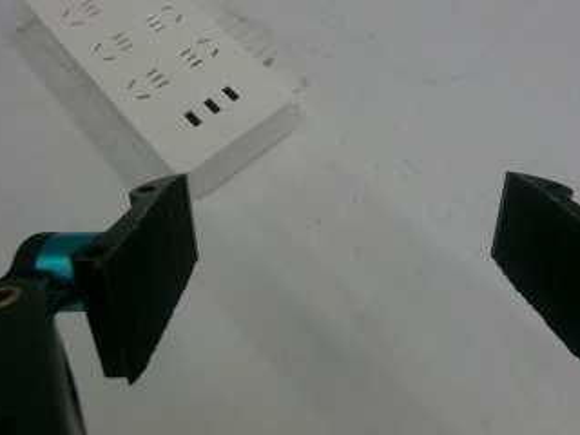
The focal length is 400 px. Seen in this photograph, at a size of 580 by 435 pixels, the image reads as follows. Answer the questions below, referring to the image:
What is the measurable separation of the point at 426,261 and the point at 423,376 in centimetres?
6.2

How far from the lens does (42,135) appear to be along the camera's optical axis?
0.887 ft

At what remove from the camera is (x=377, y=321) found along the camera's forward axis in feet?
0.687

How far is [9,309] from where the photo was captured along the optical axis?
0.215ft

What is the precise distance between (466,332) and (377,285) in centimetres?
5.3

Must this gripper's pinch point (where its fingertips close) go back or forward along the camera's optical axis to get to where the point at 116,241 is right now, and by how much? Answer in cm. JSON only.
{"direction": "back", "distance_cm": 3.5}

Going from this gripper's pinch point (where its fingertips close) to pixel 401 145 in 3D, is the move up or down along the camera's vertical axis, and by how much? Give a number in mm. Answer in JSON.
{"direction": "up", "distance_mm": 53}

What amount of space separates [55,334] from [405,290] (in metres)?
0.185

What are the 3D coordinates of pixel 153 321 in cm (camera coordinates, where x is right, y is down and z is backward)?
(-3.0, 2.3, -8.7)

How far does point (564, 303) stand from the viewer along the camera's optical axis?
82 mm

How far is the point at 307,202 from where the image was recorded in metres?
0.241

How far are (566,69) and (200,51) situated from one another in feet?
0.853

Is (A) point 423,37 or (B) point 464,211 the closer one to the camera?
(B) point 464,211

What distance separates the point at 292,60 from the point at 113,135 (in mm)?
135

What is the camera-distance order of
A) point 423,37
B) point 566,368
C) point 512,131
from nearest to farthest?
point 566,368
point 512,131
point 423,37

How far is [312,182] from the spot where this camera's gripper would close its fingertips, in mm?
138

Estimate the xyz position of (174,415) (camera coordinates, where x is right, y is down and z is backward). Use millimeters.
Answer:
(-56, 98, -197)

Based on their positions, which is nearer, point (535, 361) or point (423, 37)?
point (535, 361)

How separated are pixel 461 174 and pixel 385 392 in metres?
0.139

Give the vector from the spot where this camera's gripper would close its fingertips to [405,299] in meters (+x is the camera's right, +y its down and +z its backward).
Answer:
(0.048, 0.039, -0.102)

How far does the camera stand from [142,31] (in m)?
0.265

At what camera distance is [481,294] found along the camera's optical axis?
0.212 m

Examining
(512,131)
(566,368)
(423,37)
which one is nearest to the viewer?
(566,368)

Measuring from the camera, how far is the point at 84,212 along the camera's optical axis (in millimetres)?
245

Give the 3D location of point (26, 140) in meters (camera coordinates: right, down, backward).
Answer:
(-0.173, -0.051, -0.269)

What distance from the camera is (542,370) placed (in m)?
0.195
